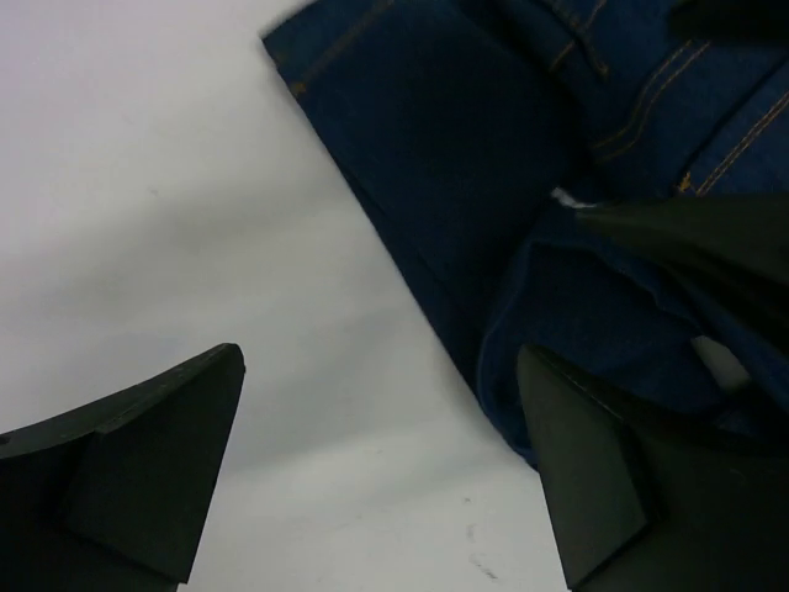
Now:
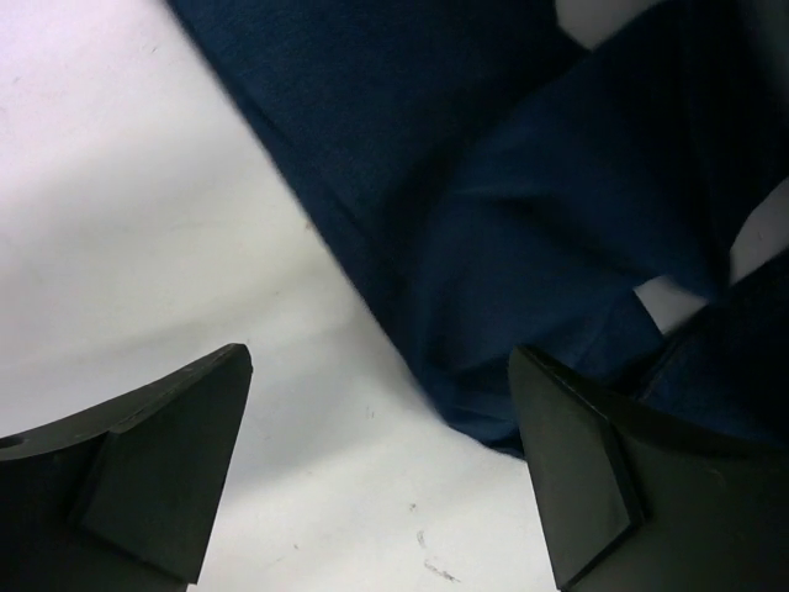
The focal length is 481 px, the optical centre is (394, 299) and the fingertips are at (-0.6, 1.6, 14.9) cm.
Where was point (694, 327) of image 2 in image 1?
[750, 390]
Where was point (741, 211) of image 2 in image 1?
out of view
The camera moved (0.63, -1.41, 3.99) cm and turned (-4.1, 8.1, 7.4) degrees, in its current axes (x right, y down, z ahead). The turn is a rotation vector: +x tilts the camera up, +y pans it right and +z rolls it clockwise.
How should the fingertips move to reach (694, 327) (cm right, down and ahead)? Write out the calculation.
Same point in image 1: (750, 390)
Lens distortion: too large to triangulate
Depth ~ 24.4 cm
Right of the camera ~ 15.6 cm
Down from the camera ~ 1.5 cm
Offset = (right, down, depth) - fingertips = (15.6, 1.5, 24.4) - (-0.6, 1.6, 14.9) = (16.2, -0.1, 9.5) cm
If I closed now, would that point be between the fingertips? no
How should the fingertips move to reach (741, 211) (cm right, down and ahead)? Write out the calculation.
Same point in image 1: out of view, so can't triangulate
Depth ~ 21.5 cm
Right of the camera ~ 15.9 cm
Down from the camera ~ -4.0 cm
Offset = (right, down, depth) - fingertips = (15.9, -4.0, 21.5) - (-0.6, 1.6, 14.9) = (16.5, -5.6, 6.6) cm
If I closed now, would that point be between the fingertips? no
